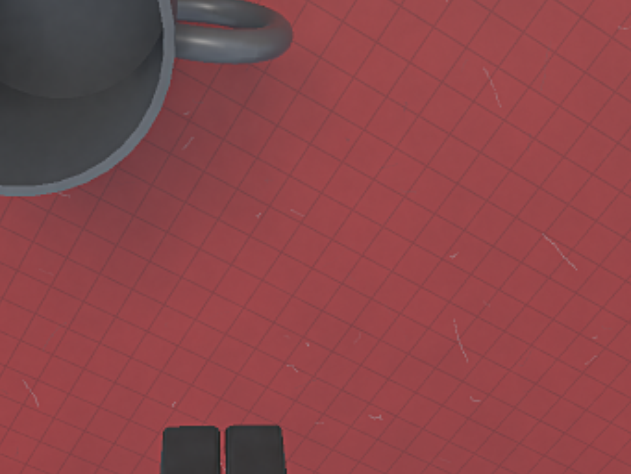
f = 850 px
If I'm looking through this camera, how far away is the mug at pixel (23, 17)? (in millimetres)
Approx. 301 mm

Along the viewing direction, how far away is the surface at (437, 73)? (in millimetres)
Approx. 337 mm

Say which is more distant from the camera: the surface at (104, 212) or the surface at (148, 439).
The surface at (148, 439)

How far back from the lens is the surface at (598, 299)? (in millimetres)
Approx. 392 mm

